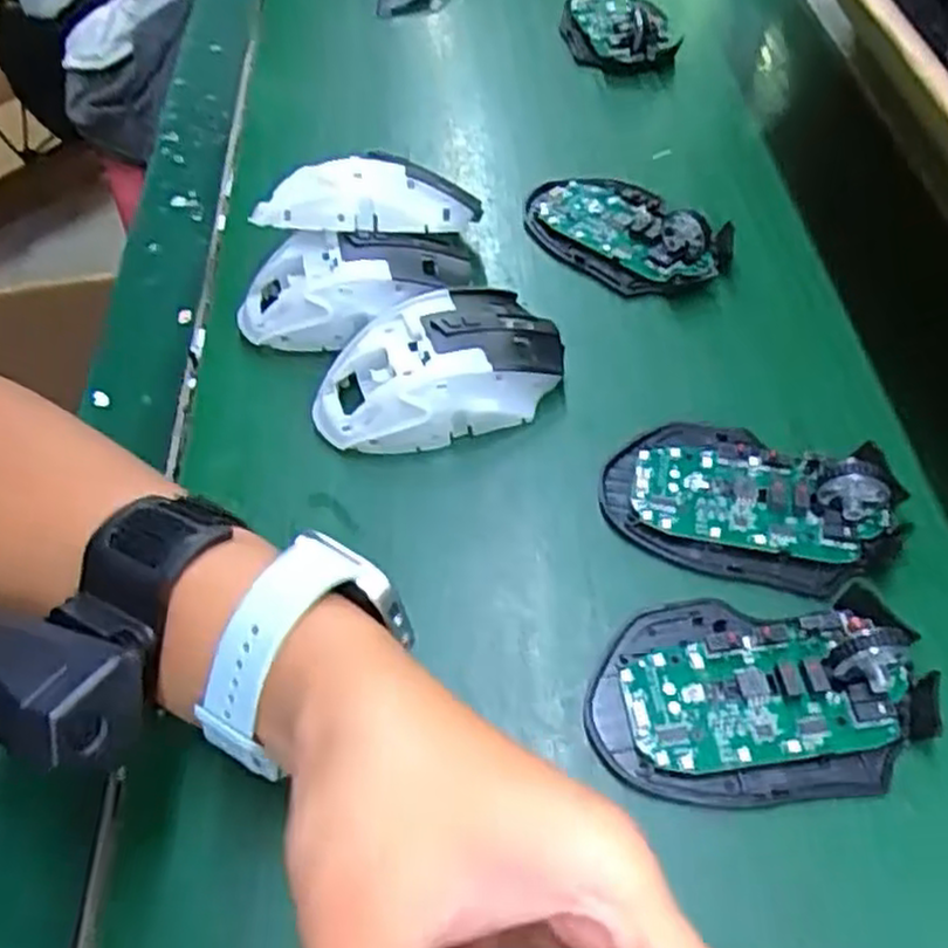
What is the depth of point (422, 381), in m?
0.367
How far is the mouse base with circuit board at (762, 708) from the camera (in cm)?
29.5
